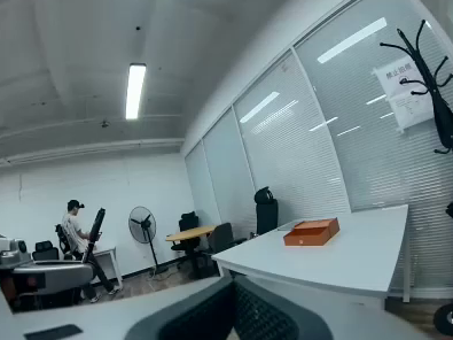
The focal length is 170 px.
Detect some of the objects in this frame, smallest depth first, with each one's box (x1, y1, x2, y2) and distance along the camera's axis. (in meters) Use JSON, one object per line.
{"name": "orange box", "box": [283, 218, 339, 246], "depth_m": 0.931}
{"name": "fluorescent ceiling light", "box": [126, 64, 147, 119], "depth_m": 1.800}
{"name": "black office chair", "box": [201, 223, 245, 275], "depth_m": 2.425}
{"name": "wooden table", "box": [165, 225, 216, 279], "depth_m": 2.917}
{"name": "standing fan", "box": [128, 207, 167, 277], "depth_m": 3.323}
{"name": "black office chair", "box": [171, 211, 201, 268], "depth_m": 3.902}

